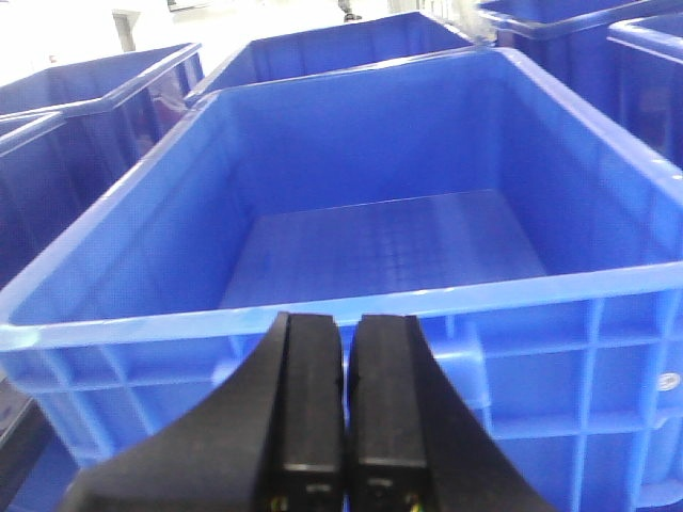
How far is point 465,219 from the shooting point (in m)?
0.553

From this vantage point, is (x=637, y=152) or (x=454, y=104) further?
(x=454, y=104)

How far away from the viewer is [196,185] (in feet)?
1.552

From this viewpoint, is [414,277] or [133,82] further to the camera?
[133,82]

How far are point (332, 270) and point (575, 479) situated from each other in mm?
300

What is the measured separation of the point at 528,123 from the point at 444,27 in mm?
326

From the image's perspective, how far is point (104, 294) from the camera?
0.315 m

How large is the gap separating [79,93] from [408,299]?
3.083 ft

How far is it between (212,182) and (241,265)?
91 millimetres

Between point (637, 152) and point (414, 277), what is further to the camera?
point (414, 277)

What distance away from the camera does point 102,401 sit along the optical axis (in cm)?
24.8

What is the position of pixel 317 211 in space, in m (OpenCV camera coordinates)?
(-0.016, -0.023, 0.628)

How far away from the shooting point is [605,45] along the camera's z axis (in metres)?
0.638

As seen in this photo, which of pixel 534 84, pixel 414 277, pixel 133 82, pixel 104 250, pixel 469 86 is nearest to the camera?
pixel 104 250

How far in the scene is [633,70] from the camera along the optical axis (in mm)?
546

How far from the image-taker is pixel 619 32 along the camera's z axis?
0.538m

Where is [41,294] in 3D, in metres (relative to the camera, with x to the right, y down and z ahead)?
(-0.145, 0.032, 0.265)

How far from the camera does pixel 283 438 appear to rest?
0.260 ft

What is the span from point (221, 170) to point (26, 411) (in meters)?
0.270

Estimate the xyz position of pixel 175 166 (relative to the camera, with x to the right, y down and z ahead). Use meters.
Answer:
(-0.128, -0.053, 0.435)

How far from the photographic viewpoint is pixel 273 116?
23.08 inches

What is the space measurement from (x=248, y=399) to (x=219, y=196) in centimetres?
45.8

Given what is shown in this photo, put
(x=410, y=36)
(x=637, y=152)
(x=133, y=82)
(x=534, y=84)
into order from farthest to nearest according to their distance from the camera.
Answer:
(x=410, y=36)
(x=133, y=82)
(x=534, y=84)
(x=637, y=152)
